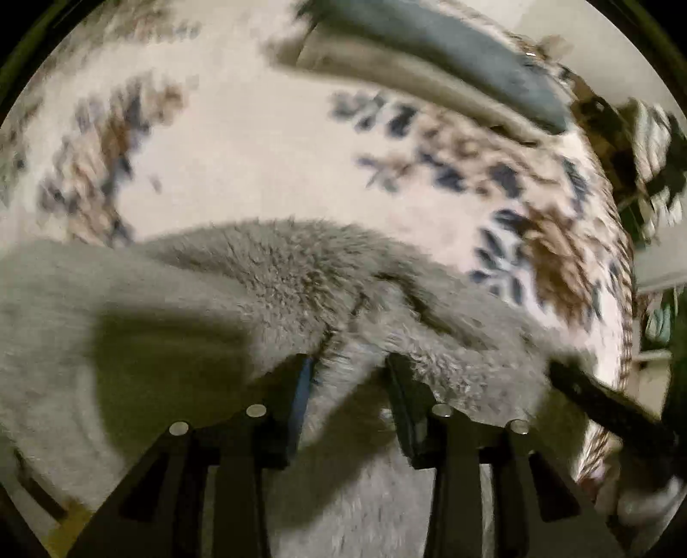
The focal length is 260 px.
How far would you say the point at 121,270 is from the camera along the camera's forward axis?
0.375 feet

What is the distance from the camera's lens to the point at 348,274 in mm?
145

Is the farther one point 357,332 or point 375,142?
point 375,142

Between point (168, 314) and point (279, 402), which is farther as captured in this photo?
point (168, 314)

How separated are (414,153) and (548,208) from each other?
7.31 inches

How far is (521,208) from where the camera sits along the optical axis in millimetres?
214

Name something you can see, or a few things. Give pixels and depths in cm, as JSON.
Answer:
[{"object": "cream blanket", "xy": [241, 146], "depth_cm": 15.4}, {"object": "fluffy grey towel", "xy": [266, 279], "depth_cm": 13.5}]

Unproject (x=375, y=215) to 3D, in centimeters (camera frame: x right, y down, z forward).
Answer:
(1.8, -5.1, 16.8)

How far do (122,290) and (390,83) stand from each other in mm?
291

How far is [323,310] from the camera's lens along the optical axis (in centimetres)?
13.6

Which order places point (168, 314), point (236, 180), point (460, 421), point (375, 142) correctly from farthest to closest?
point (375, 142) > point (236, 180) > point (168, 314) > point (460, 421)

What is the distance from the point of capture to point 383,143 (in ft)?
0.604

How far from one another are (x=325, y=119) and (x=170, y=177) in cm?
12.5

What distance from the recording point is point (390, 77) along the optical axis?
0.664 ft

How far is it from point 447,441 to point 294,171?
0.170m

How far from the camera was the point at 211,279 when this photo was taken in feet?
0.425

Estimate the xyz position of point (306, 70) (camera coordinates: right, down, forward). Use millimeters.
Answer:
(-39, -213, 183)

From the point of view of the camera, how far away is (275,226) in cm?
14.7
